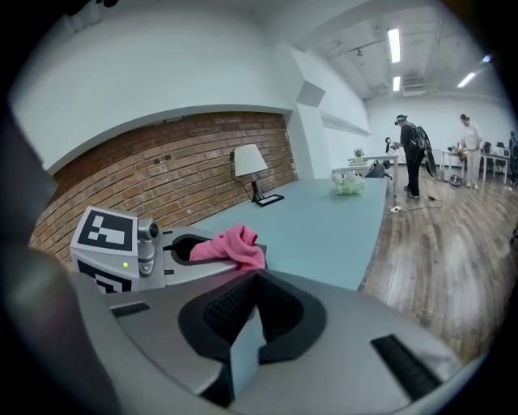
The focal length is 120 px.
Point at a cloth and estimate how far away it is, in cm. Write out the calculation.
Location: (234, 245)
Opposite edges: (189, 256), (257, 245)
Span in pixels = sqrt((257 - 189)^2 + (256 - 245)^2) = 69 px
Actual span ≈ 9.3 cm
Distance from the camera = focal length * actual span / span in pixels = 120 * 9.3 / 69 = 16.2 cm
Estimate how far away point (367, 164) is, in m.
1.009
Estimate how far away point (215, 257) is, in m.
0.149
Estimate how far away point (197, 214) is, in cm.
72.2
